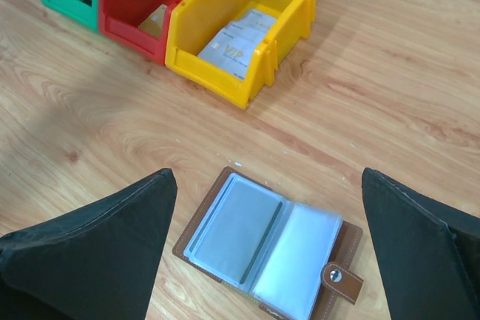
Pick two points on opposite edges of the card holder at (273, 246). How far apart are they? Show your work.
Actual span ~ 17.0 cm
Edge pixels: (199, 206), (358, 295)
Apparent span = sqrt((358 - 199)**2 + (295 - 206)**2) = 182 px
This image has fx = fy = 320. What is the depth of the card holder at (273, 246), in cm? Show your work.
Distance = focal length * actual span / apparent span = 320 * 17.0 / 182 = 29.9 cm
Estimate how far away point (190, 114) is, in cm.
38.7
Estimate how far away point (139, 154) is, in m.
0.37
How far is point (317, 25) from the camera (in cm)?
43.7
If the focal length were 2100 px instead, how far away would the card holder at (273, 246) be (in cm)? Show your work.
Distance = focal length * actual span / apparent span = 2100 * 17.0 / 182 = 196.2 cm
